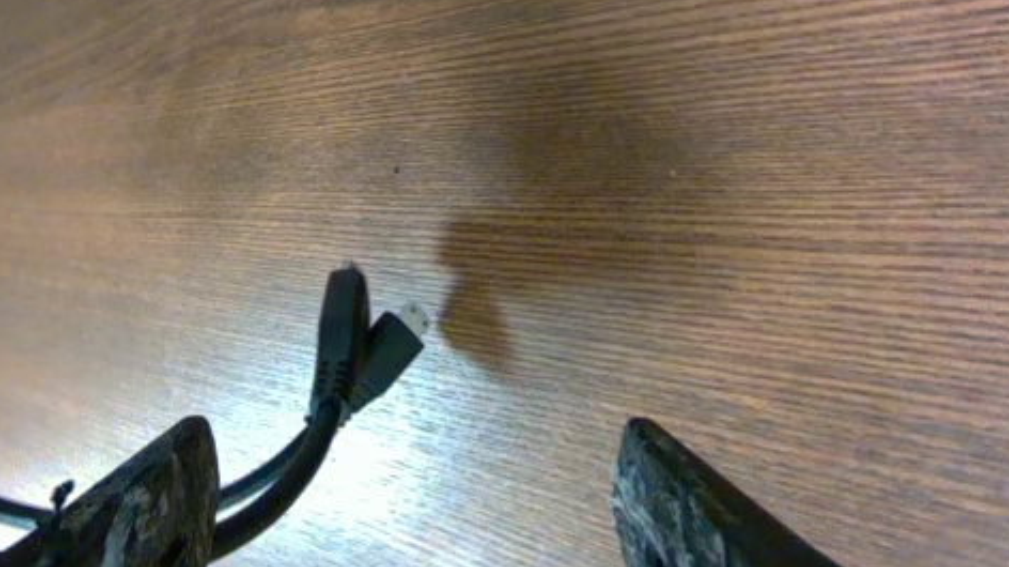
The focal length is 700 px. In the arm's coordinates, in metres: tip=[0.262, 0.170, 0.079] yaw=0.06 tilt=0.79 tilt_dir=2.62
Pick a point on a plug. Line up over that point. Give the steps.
Plug: at (400, 330)
Spot straight below the gripper: (666, 353)
Offset right in the picture: about -0.074 m
Offset up in the picture: about -0.003 m
Picture right, in the arm's axes = (cos(yaw), sin(yaw)) = (cos(0.06), sin(0.06)) = (0.998, 0.060)
Picture up, in the arm's axes = (-sin(yaw), cos(yaw)) = (-0.060, 0.998)
Move = offset right * picture right + offset up * picture up = -0.074 * (0.998, 0.060) + (-0.003) * (-0.060, 0.998) = (-0.074, -0.007) m
New position = tip + move = (0.262, 0.170) + (-0.074, -0.007) = (0.188, 0.163) m
Length of the move = sqrt((-0.074)^2 + (-0.007)^2) = 0.074 m
Already lined up (within 0.02 m)? 0.074 >= 0.02, so no
